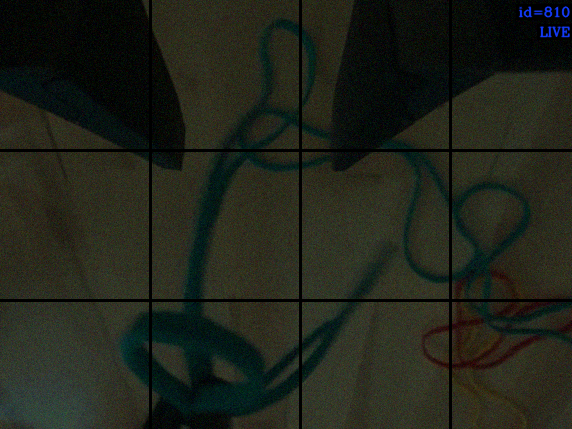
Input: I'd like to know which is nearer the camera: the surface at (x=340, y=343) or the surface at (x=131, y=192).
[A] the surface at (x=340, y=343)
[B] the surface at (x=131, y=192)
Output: [B] the surface at (x=131, y=192)
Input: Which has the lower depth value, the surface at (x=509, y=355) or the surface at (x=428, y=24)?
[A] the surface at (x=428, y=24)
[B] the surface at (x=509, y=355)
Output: [A] the surface at (x=428, y=24)
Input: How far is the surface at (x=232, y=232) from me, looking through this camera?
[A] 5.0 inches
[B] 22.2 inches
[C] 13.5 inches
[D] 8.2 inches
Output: [D] 8.2 inches
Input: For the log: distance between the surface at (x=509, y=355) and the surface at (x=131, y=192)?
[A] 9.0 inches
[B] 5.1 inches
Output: [A] 9.0 inches
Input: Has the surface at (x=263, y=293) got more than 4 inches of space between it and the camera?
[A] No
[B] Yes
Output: [B] Yes
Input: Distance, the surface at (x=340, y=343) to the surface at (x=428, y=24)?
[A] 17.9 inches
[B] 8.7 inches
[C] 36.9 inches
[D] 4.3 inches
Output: [B] 8.7 inches
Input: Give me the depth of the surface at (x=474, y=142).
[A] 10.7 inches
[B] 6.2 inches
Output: [B] 6.2 inches
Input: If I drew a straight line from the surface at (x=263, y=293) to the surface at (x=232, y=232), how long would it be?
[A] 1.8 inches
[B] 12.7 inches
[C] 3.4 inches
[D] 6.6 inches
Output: [A] 1.8 inches
